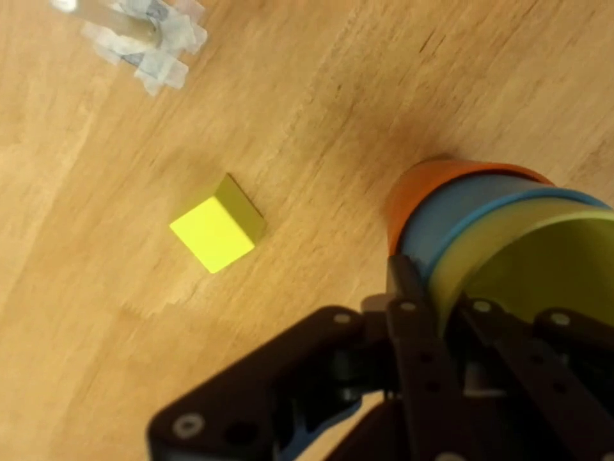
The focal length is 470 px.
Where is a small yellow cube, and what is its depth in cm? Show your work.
Location: (212, 234)
Endpoints: (192, 253), (250, 201)
Apparent size = sqrt((250 - 192)**2 + (253 - 201)**2) = 78 px
Actual size ~ 4.1 cm
Depth = focal length * actual size / apparent size = 470 * 4.1 / 78 = 24.7 cm
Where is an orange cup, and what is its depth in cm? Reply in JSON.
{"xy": [414, 191], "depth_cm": 20.2}
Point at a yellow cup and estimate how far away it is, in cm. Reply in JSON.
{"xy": [583, 274], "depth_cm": 18.0}
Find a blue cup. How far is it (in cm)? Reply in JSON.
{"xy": [463, 195], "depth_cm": 16.9}
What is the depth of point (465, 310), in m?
0.129
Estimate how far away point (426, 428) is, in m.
0.075
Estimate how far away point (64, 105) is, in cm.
22.6
